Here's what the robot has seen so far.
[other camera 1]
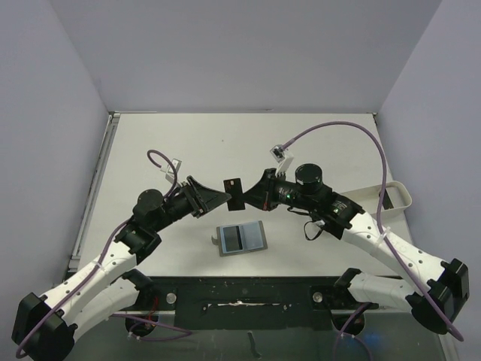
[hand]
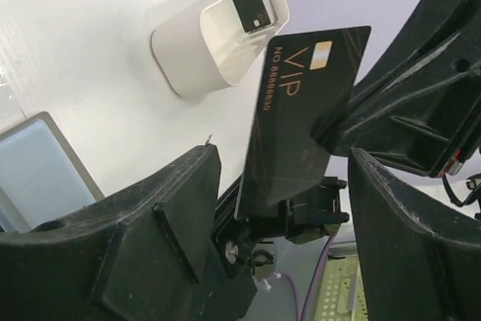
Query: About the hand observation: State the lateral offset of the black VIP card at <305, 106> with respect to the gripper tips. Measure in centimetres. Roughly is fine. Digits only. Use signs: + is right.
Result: +1
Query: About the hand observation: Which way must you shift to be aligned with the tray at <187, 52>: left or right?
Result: left
